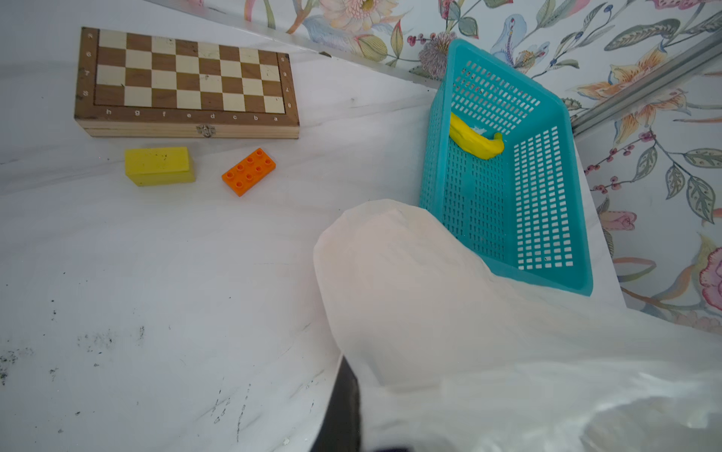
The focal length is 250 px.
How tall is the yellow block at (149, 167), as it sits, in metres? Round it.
0.03

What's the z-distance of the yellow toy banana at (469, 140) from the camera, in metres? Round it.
0.47

